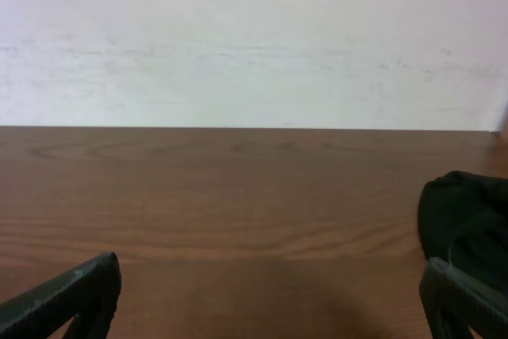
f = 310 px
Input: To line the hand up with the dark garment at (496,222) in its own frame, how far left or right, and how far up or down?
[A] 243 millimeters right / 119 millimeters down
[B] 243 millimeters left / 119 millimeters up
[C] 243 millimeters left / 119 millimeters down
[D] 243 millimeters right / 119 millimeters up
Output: A
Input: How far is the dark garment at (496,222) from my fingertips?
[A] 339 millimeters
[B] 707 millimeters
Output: A
